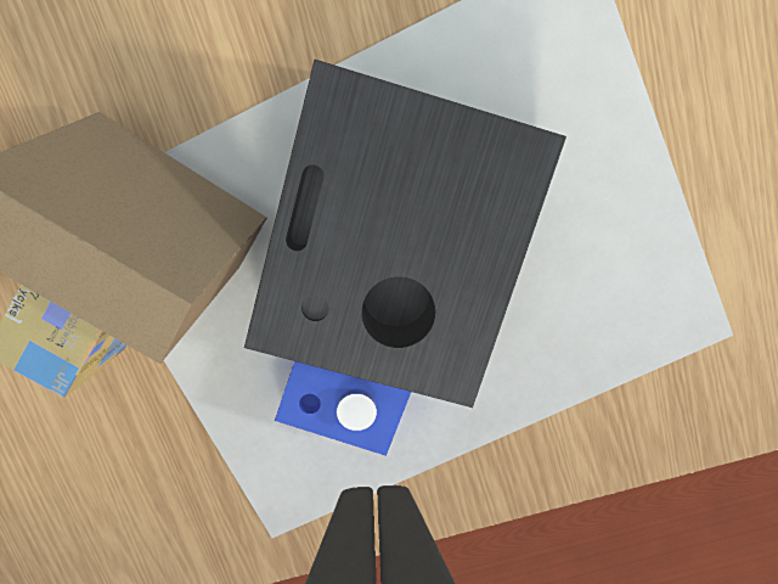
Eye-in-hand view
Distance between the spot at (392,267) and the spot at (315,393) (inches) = 3.9
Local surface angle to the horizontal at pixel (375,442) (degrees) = 0
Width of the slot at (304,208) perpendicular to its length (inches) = 0.4
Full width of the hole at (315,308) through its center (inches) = 0.6
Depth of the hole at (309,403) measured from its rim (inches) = 0.4
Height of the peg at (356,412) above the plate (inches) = 0.3
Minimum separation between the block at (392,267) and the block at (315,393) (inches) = 0.3
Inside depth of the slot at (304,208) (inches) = 0.8
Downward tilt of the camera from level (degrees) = 76
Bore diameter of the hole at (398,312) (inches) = 1.5
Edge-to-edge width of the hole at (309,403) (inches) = 0.5
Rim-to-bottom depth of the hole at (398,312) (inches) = 1.5
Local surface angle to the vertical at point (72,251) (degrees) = 71
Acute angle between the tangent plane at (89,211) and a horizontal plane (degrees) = 71
